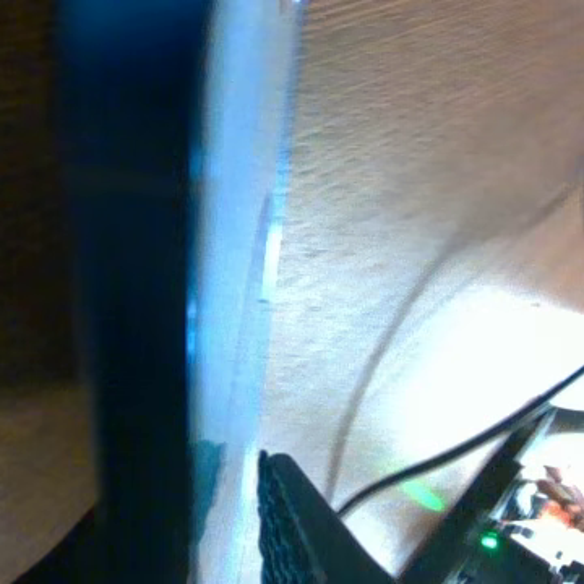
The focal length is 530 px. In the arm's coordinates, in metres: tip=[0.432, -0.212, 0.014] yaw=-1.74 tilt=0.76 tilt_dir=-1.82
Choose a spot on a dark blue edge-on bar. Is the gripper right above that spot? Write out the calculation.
Dark blue edge-on bar: at (132, 42)
Where the gripper would land: (136, 407)
Error right in the image ≈ 0.002 m
Error up in the image ≈ 0.070 m
Image right, in the arm's axes = (cos(yaw), sin(yaw)) = (cos(-1.74), sin(-1.74)) = (-0.168, -0.986)
Image up, in the arm's axes = (-sin(yaw), cos(yaw)) = (0.986, -0.168)
Move = error right · image right + error up · image up = 0.002 · (-0.168, -0.986) + 0.070 · (0.986, -0.168) = (0.069, -0.014) m
New position = tip + move = (0.432, -0.212) + (0.069, -0.014) = (0.501, -0.226) m
Length of the move = √(0.069² + (-0.014)²) = 0.070 m
Lined up (within 0.02 m)? 0.070 ≥ 0.02, so no
